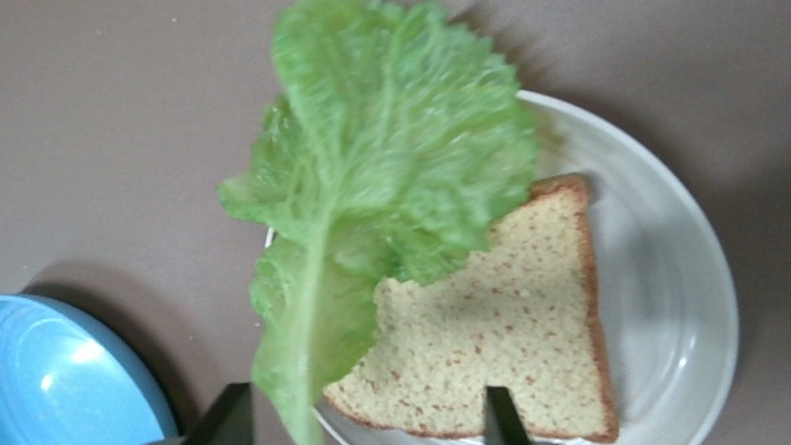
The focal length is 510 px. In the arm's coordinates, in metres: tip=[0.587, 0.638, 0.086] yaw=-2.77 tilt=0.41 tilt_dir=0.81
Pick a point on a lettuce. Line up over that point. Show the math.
Lettuce: pixel (395, 146)
Going straight down, the gripper lands at: (435, 316)
Gap right in the picture ≈ -0.011 m
Gap up in the picture ≈ 0.076 m
Picture right, in the arm's axes = (cos(yaw), sin(yaw)) = (cos(-2.77), sin(-2.77)) = (-0.932, -0.363)
Picture up, in the arm's axes = (-sin(yaw), cos(yaw)) = (0.363, -0.932)
Move = gap right * picture right + gap up * picture up = -0.011 * (-0.932, -0.363) + 0.076 * (0.363, -0.932) = (0.038, -0.067) m
Goal = tip + move = (0.587, 0.638) + (0.038, -0.067) = (0.625, 0.571) m
Length of the move = sqrt(0.038^2 + (-0.067)^2) = 0.077 m
Lined up already (within 0.02 m)? 0.077 >= 0.02, so no
